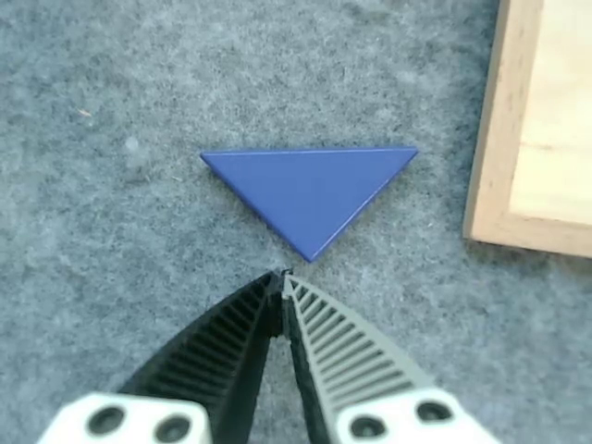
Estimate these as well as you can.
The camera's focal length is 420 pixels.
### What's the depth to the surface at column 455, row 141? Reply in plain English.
Around 13 centimetres.

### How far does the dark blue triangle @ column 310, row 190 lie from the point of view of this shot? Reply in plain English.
Roughly 12 centimetres from the viewpoint.

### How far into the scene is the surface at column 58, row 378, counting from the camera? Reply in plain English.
The camera is 13 centimetres from the surface at column 58, row 378.

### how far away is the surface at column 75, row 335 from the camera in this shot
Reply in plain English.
Depth: 13 centimetres.

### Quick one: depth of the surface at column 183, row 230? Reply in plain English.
Close to 13 centimetres.

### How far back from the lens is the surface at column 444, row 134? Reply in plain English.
13 centimetres or so.

